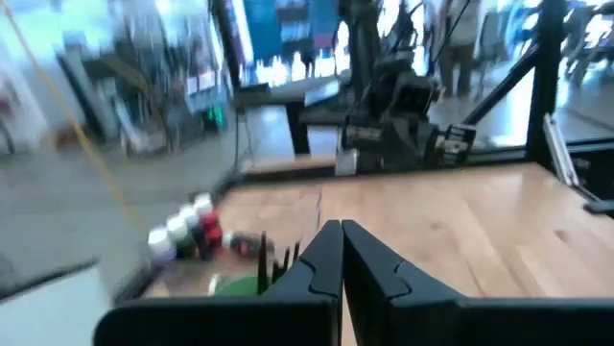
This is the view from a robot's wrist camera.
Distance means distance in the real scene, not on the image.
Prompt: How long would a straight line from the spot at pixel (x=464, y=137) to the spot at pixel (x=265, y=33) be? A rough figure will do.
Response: Around 3 feet.

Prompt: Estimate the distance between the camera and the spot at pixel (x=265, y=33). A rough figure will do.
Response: Roughly 4 feet.

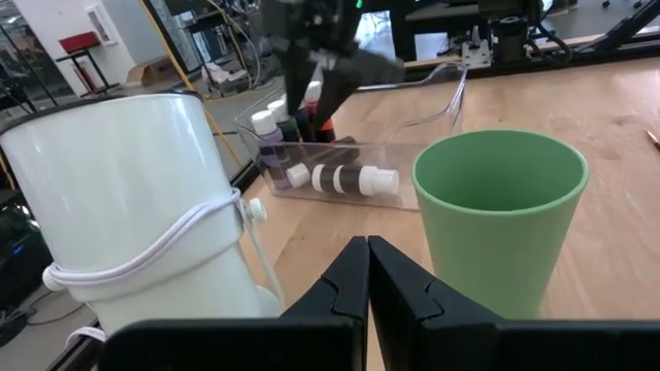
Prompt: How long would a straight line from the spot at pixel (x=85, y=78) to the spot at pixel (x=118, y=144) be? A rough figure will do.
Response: Around 22 feet.

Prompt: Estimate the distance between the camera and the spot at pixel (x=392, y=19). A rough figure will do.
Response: Roughly 3 feet.

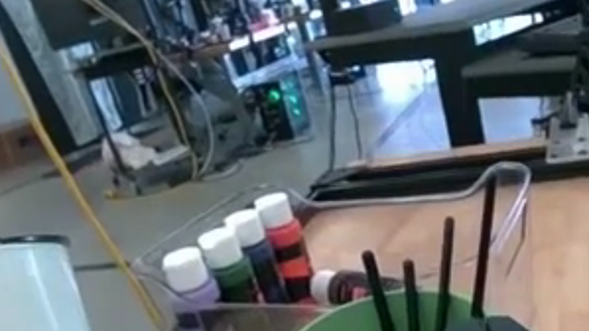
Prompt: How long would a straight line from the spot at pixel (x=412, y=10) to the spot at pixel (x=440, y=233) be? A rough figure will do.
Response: Around 3 feet.

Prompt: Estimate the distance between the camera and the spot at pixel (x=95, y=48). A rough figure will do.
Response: Roughly 15 feet.

